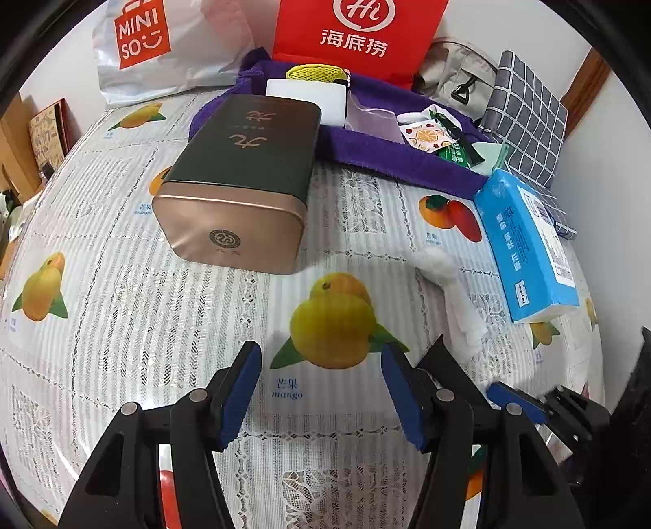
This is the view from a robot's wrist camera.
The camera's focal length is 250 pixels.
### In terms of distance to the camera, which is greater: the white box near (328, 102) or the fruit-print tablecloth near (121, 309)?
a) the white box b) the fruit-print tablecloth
a) the white box

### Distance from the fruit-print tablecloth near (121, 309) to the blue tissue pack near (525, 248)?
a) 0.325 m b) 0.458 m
a) 0.325 m

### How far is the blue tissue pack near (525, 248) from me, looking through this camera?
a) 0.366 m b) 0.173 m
b) 0.173 m

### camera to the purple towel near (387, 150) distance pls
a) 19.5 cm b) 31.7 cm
a) 19.5 cm

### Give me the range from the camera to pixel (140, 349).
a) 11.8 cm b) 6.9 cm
a) 11.8 cm

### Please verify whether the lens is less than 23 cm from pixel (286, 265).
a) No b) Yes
b) Yes

